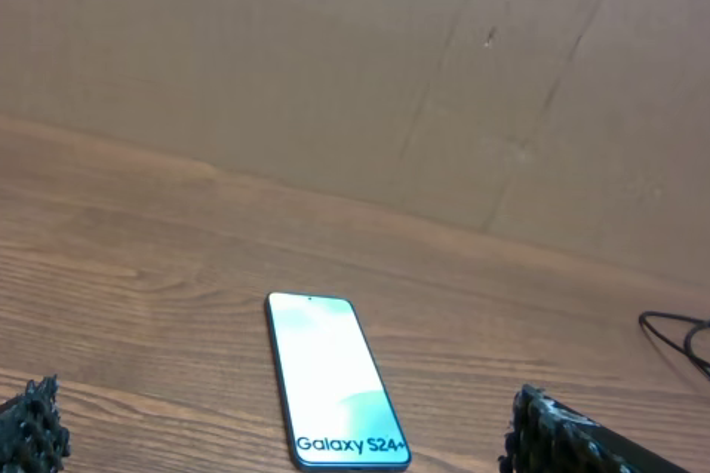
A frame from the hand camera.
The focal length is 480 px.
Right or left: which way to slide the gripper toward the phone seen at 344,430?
right
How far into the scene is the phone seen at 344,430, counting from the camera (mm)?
~297 mm
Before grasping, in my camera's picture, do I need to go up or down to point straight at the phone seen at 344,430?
down
